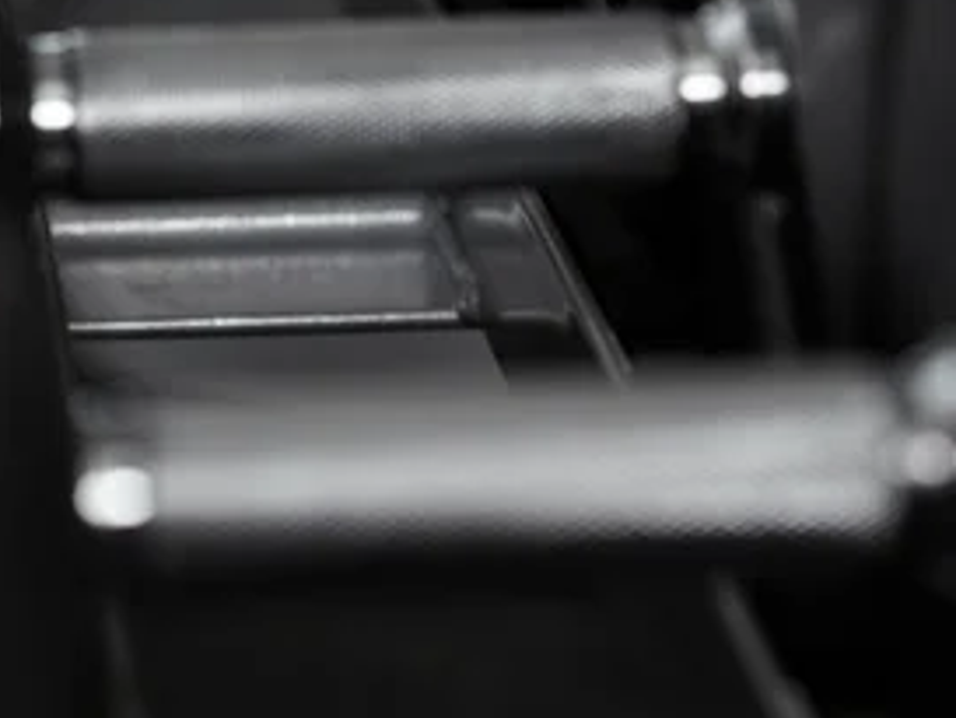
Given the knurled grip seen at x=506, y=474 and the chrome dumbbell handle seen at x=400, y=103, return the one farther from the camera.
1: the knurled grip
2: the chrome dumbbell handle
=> 2
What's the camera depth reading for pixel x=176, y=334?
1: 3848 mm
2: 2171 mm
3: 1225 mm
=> 3
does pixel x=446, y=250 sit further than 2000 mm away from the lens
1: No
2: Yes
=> 1
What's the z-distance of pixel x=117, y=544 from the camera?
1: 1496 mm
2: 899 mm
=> 2
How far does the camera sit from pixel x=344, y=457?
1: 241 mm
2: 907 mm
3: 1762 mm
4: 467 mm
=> 2
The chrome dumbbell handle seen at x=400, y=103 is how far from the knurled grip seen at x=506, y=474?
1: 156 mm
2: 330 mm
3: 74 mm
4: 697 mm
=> 1
